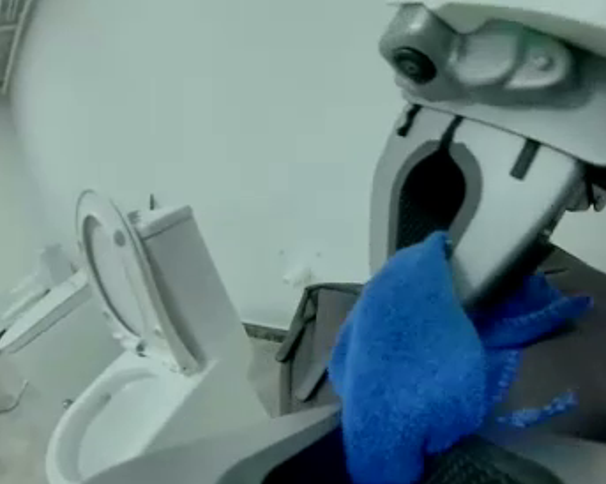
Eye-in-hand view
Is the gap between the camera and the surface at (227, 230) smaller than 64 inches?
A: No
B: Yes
B: Yes
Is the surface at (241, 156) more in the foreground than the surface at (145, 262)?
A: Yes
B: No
B: No
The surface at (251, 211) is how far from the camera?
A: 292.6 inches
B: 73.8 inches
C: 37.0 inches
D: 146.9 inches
C: 37.0 inches
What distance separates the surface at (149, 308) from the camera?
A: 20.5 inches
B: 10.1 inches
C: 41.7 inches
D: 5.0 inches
A: 20.5 inches
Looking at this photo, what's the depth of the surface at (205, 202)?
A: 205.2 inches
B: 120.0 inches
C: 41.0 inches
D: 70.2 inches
C: 41.0 inches
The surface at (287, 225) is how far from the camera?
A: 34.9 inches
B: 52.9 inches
A: 34.9 inches
